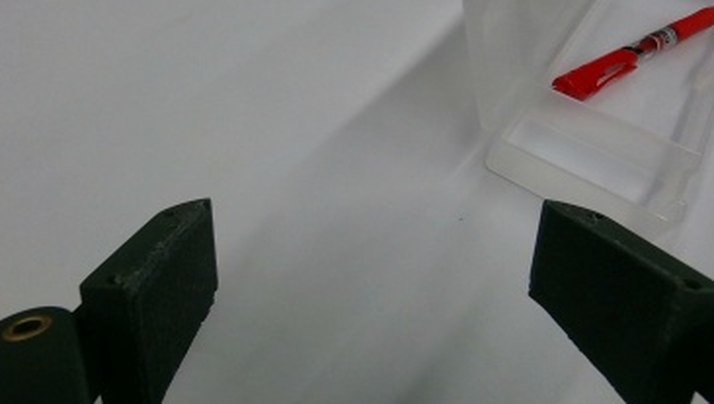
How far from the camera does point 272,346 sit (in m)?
0.146

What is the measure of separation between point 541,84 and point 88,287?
0.734 feet

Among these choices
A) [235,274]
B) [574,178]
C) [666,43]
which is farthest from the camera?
[666,43]

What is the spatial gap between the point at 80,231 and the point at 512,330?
6.74 inches

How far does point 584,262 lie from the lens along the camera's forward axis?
0.084 m

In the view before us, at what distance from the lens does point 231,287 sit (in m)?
0.157

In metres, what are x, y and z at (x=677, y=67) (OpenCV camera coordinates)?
(0.176, -0.074, 0.238)

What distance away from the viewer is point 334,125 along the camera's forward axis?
204mm

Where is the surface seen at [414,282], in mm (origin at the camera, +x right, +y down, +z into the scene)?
(21, 30, 161)

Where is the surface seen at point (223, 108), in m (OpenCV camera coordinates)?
(-0.067, -0.047, 0.208)

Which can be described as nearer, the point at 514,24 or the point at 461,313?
the point at 461,313

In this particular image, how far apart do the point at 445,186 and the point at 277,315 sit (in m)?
0.089

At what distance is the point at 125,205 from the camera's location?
0.175m

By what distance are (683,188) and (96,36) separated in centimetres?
31.2

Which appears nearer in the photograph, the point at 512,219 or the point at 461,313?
the point at 461,313

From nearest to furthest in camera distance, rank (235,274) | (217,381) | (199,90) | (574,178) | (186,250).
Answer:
(186,250) < (217,381) < (235,274) < (574,178) < (199,90)

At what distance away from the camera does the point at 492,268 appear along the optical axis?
165 mm

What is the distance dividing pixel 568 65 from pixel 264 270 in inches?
7.75

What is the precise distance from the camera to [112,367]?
0.214 ft

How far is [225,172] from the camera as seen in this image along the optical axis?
0.186 metres

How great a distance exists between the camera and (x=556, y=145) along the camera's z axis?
20.2cm

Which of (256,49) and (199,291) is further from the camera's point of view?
(256,49)

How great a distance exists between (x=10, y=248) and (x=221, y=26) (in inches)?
6.30
